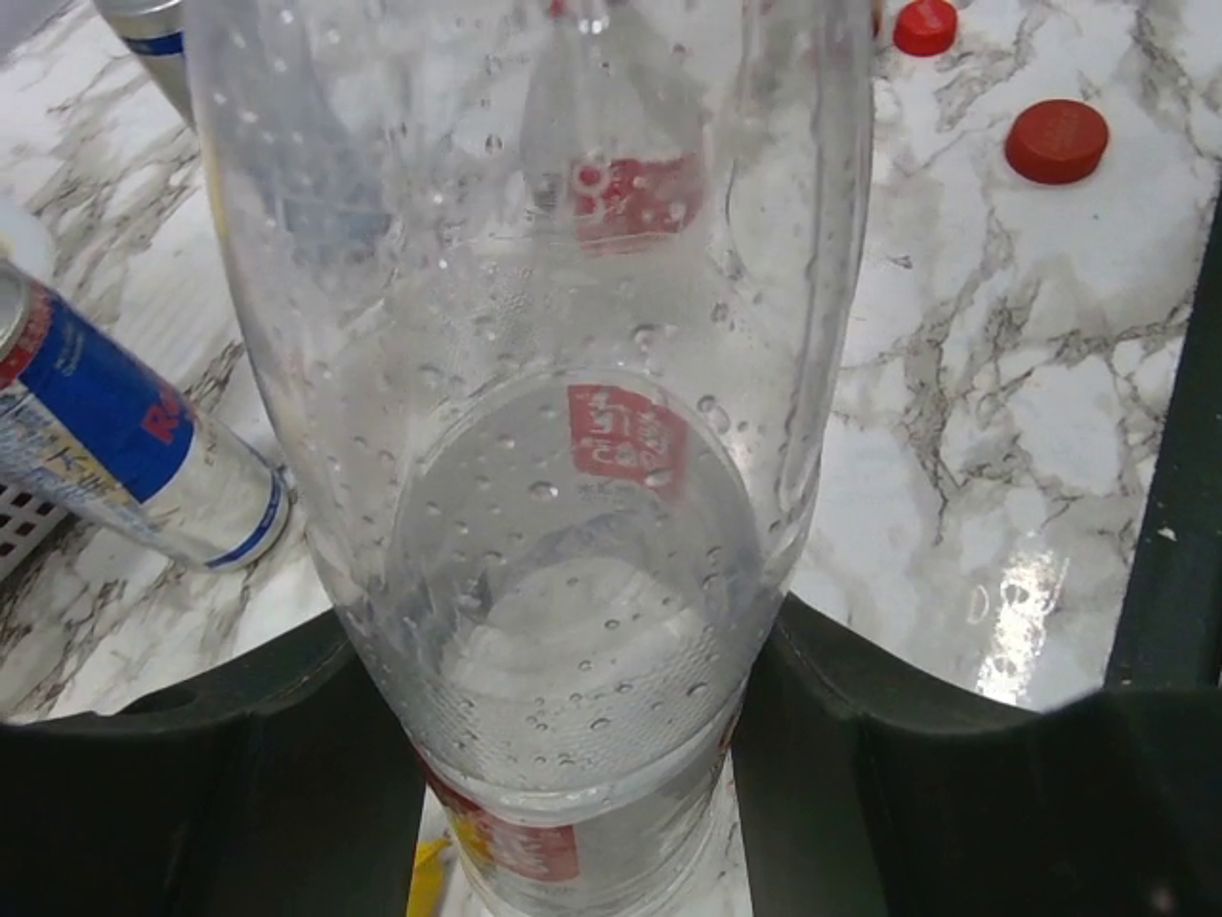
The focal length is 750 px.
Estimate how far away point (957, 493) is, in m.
0.272
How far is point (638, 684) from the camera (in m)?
0.085
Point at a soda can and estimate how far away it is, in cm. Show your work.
Position in the image: (100, 438)
Endpoints: (56, 503), (156, 377)
Size in pixels = √((156 − 56)² + (503 − 377)²) = 161 px
Actual size ≈ 4.8 cm
Distance from the camera = focal length × actual size / size in pixels = 750 × 4.8 / 161 = 22.4 cm
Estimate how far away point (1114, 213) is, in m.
0.314
